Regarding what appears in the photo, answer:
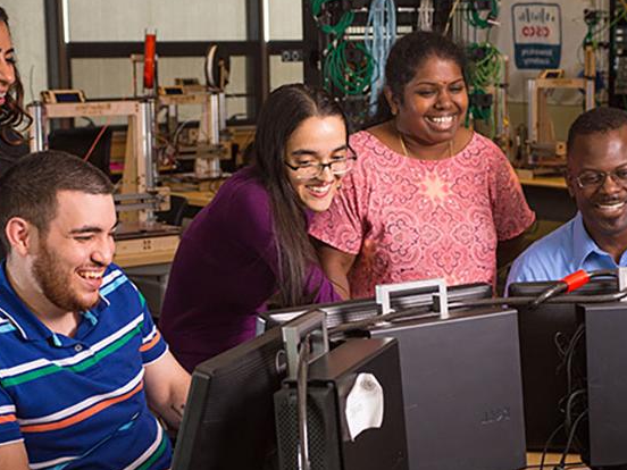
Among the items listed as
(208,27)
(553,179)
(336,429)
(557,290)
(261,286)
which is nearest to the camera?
(336,429)

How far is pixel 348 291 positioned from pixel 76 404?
969 millimetres

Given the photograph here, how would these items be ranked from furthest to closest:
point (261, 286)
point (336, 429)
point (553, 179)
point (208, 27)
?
point (208, 27) > point (553, 179) > point (261, 286) > point (336, 429)

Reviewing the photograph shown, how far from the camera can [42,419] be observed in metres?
2.12

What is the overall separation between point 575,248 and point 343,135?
551 millimetres

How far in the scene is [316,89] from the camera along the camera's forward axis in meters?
2.69

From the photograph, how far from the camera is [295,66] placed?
9312mm

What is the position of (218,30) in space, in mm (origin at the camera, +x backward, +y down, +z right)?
(-8949, -1459, -674)

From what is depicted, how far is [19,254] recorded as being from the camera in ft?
7.18

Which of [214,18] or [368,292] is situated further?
[214,18]

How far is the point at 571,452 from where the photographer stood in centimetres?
204

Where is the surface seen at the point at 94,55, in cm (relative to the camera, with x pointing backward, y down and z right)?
(-835, -119, -145)

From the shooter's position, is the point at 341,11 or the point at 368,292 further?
the point at 341,11

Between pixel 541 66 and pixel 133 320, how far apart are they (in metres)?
6.30

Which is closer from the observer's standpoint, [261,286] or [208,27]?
[261,286]

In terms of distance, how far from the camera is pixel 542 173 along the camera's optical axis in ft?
20.4

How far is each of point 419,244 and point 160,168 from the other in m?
3.46

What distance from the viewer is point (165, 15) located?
8691mm

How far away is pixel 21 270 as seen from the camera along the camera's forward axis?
7.17 ft

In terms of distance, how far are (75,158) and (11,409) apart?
1.65 ft

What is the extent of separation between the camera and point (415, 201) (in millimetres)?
2991

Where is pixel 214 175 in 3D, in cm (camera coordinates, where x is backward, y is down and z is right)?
(-609, -29, -48)

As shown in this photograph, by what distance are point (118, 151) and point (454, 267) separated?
16.5 ft
